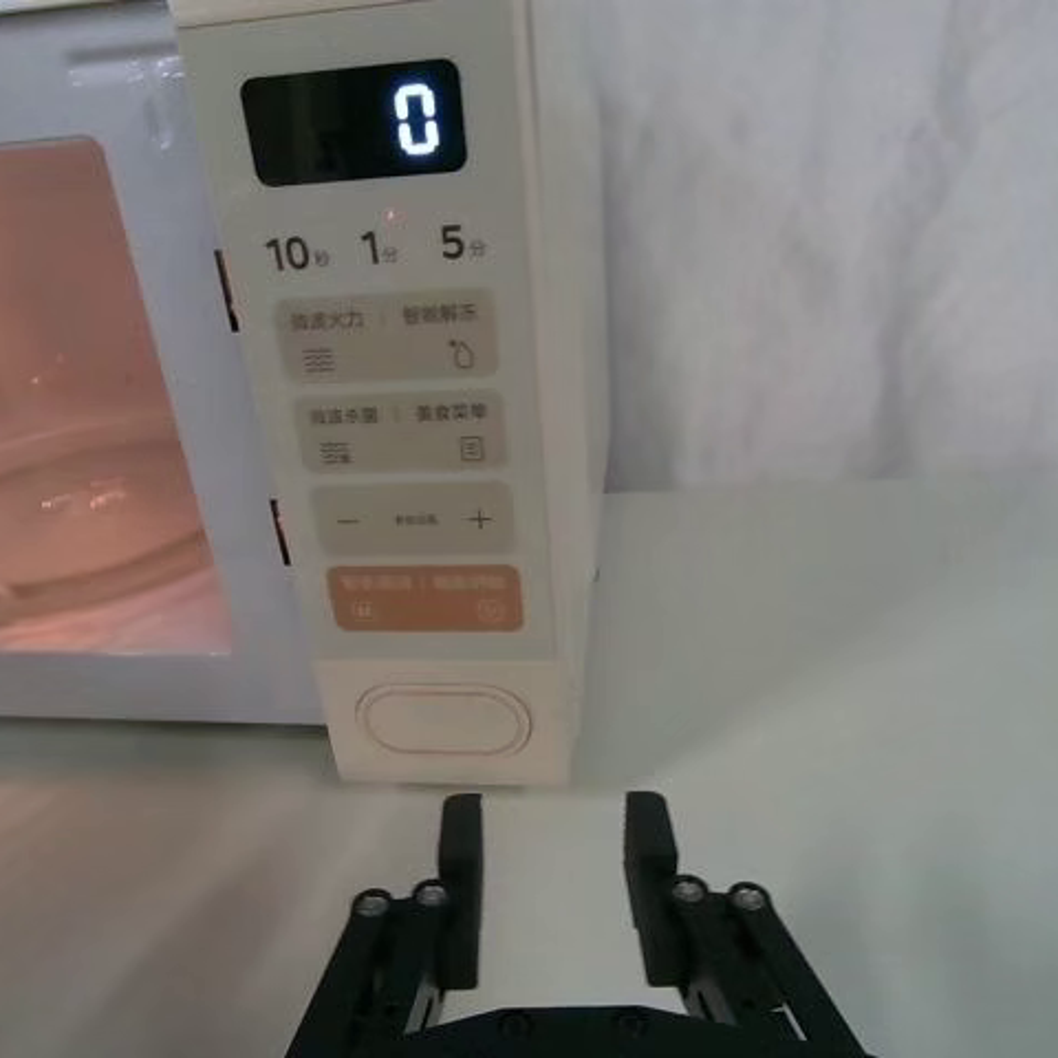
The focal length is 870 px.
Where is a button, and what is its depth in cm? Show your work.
Position in the image: (413, 717)
Edges: (360, 719), (530, 719)
Size in pixels = 530 - 360 = 170 px
Physical size ≈ 5.6 cm
Depth = focal length · physical size / size in pixels = 870 · 5.6 / 170 = 28.7 cm
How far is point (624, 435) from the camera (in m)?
0.59
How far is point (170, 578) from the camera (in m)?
0.37
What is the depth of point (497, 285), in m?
0.21
